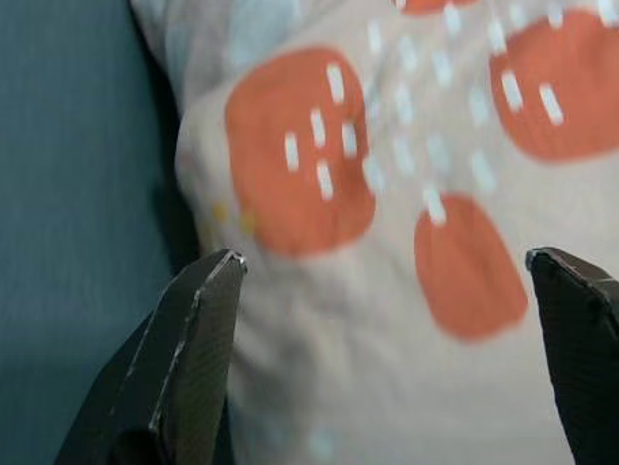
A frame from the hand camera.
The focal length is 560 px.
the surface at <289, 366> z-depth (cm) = 25
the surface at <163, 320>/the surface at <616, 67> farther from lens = surface at <616, 67>
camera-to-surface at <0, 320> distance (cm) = 19
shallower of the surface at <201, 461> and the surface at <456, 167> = surface at <201, 461>
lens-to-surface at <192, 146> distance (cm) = 26
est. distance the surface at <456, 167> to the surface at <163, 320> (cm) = 17
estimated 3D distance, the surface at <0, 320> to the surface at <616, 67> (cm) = 26
